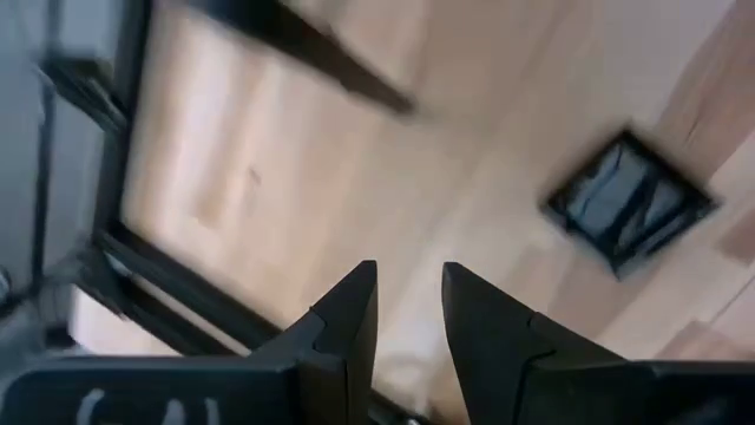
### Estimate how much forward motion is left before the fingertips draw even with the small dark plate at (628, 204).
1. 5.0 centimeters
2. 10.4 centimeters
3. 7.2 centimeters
2. 10.4 centimeters

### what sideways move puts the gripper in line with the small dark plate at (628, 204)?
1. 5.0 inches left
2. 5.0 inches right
2. 5.0 inches right

